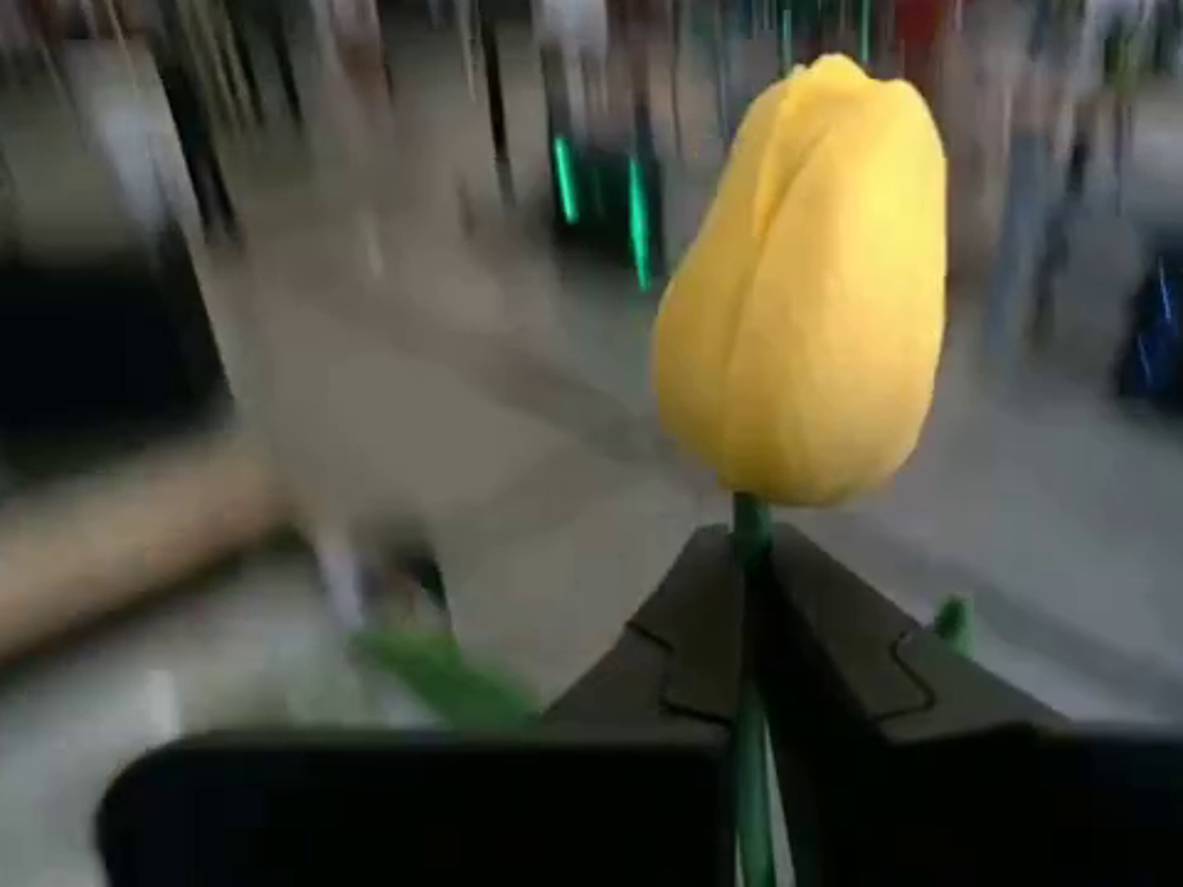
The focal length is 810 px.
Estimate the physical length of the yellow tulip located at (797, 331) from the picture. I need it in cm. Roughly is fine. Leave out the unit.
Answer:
5
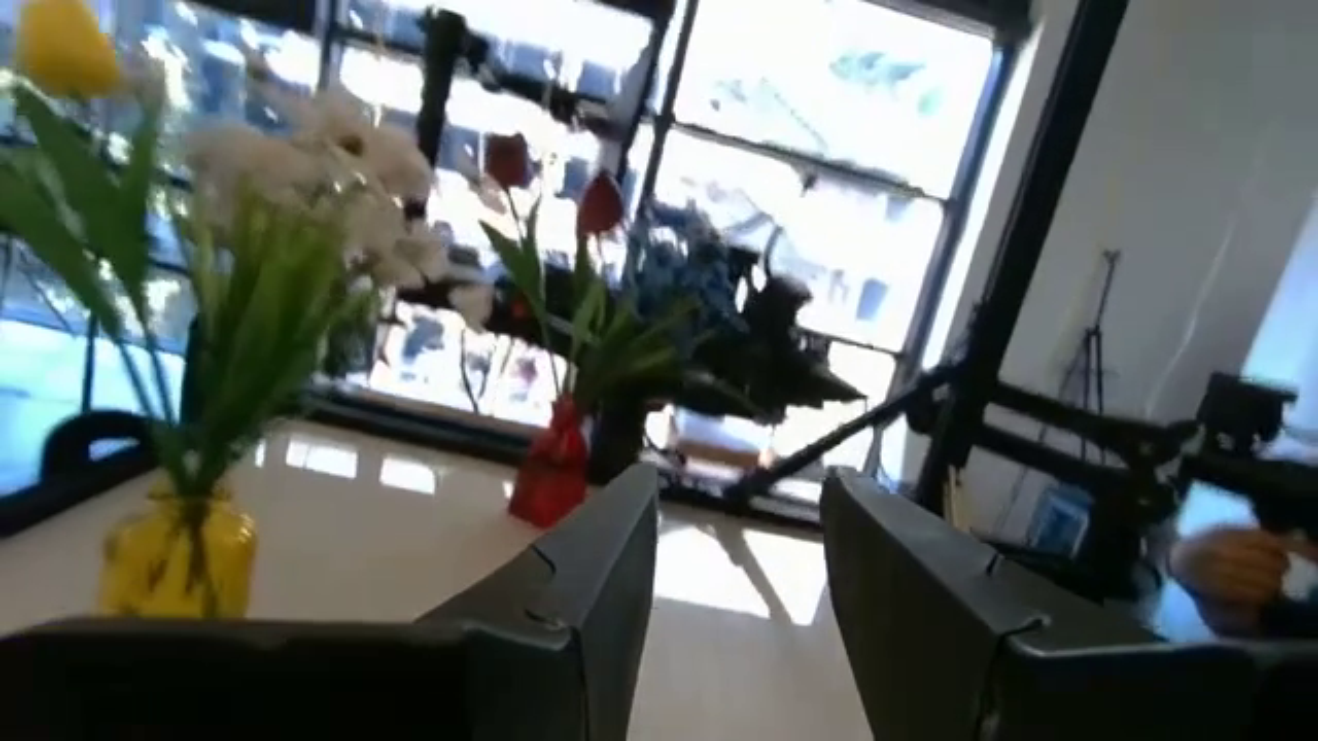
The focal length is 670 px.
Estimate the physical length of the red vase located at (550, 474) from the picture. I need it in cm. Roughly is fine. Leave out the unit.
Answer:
10
